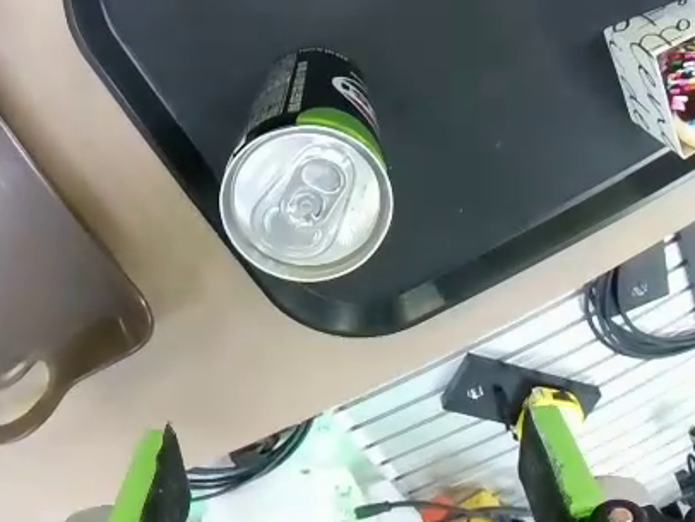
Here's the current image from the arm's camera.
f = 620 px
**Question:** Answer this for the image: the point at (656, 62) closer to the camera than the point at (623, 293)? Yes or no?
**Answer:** Yes

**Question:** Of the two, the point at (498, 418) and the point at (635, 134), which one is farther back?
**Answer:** point at (498, 418)

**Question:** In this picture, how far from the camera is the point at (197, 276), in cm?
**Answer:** 32.7

